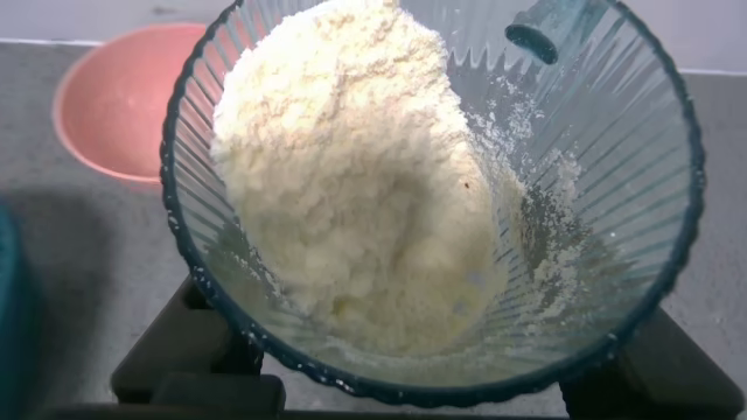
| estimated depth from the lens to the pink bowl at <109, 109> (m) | 0.279 |
